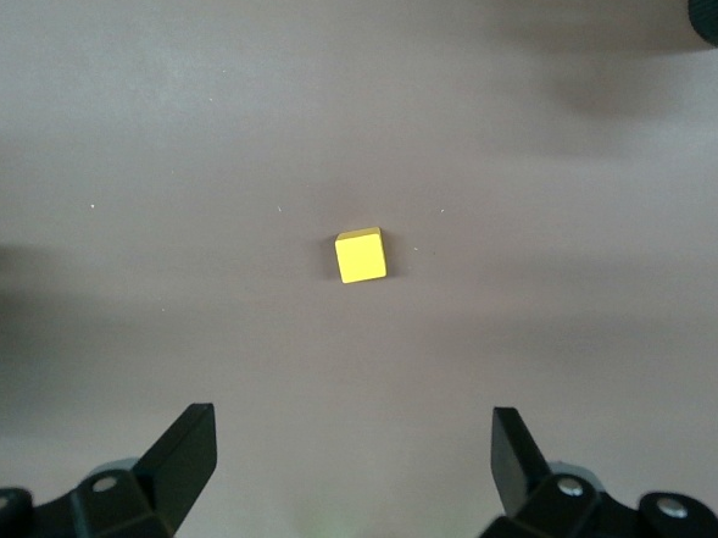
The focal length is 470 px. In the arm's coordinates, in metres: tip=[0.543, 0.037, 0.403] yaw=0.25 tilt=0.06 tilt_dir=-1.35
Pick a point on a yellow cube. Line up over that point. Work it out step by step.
Yellow cube: pixel (360, 248)
Spot straight below the gripper: (376, 244)
Gap right in the picture ≈ -0.018 m
Gap up in the picture ≈ -0.004 m
Picture right, in the arm's axes = (cos(yaw), sin(yaw)) = (cos(0.25), sin(0.25)) = (0.969, 0.247)
Picture up, in the arm's axes = (-sin(yaw), cos(yaw)) = (-0.247, 0.969)
Move = gap right × picture right + gap up × picture up = -0.018 × (0.969, 0.247) + (-0.004) × (-0.247, 0.969) = (-0.016, -0.008) m
Goal = tip + move = (0.543, 0.037) + (-0.016, -0.008) = (0.527, 0.029) m
Length of the move = √((-0.016)² + (-0.008)²) = 0.018 m
Already lined up (within 0.02 m)? 0.018 < 0.02, so yes
